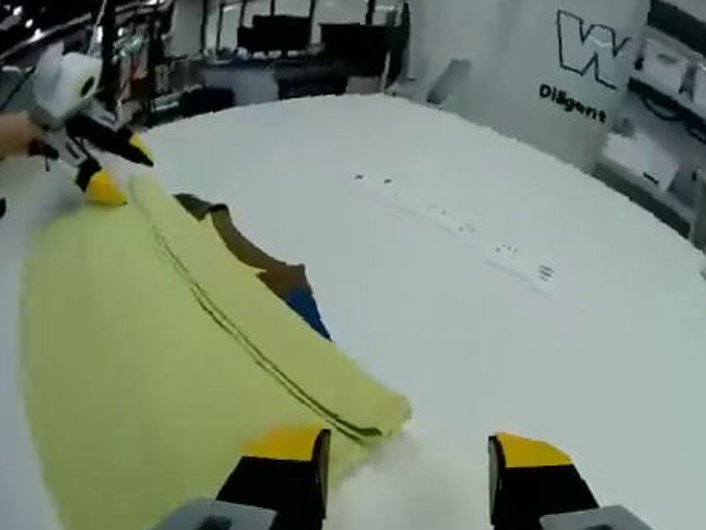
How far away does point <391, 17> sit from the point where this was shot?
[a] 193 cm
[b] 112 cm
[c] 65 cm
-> a
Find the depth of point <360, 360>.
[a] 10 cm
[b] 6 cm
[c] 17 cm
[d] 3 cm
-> c
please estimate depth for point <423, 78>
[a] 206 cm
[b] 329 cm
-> a
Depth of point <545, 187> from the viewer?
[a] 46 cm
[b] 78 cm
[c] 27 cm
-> a
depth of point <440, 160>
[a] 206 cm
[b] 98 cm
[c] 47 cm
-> c
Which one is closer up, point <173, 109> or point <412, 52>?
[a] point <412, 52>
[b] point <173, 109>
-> a
